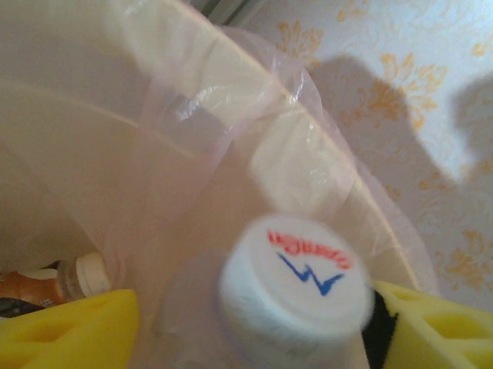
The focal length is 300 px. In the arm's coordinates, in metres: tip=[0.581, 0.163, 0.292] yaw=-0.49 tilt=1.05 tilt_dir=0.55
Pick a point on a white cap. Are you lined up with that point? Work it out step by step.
White cap: pixel (296, 296)
Where the gripper would land, going straight down: (246, 297)
Error right in the picture ~ -0.002 m
Error up in the picture ~ 0.000 m
Picture right, in the arm's axes = (cos(yaw), sin(yaw)) = (cos(-0.49), sin(-0.49)) = (0.882, -0.471)
Picture up, in the arm's axes = (-sin(yaw), cos(yaw)) = (0.471, 0.882)
Move = error right * picture right + error up * picture up = -0.002 * (0.882, -0.471) + 0.000 * (0.471, 0.882) = (-0.002, 0.001) m
Target = tip + move = (0.581, 0.163) + (-0.002, 0.001) = (0.579, 0.164) m
Length of the move = sqrt((-0.002)**2 + 0.001**2) = 0.002 m
Lined up (within 0.02 m)? 0.002 < 0.02, so yes
